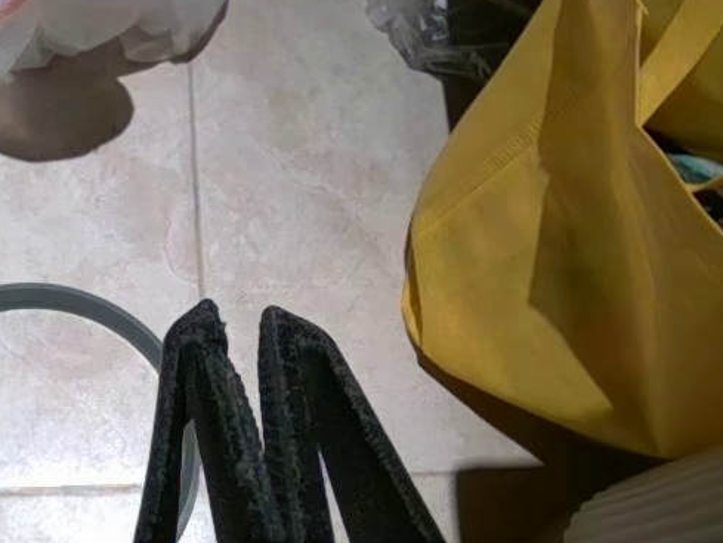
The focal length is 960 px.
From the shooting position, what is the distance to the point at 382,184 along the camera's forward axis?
1010 millimetres

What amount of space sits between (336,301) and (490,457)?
0.204m

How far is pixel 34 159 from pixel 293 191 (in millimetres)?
254

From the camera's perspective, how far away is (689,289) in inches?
22.05

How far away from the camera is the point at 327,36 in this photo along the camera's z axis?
1057 mm

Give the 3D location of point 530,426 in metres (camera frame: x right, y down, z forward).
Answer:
(0.153, 0.149, 0.944)

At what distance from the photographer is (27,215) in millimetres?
858

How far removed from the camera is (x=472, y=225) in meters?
0.830

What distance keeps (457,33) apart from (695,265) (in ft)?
1.817

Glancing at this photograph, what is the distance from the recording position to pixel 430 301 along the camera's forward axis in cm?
89.1

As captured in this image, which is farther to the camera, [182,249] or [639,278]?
[182,249]

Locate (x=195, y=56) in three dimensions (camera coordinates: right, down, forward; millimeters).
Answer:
(-174, -217, 990)

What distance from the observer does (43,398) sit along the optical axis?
777 millimetres

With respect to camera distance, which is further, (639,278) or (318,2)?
(318,2)

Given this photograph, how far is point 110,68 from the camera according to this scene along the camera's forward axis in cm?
95.2

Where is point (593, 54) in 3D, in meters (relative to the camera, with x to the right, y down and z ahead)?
(0.130, -0.126, 0.617)

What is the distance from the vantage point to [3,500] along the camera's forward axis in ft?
2.396

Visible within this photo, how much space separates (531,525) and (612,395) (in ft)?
0.527

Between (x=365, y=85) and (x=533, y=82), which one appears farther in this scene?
(x=365, y=85)

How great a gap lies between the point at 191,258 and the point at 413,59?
1.125ft

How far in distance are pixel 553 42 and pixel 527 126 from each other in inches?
3.12
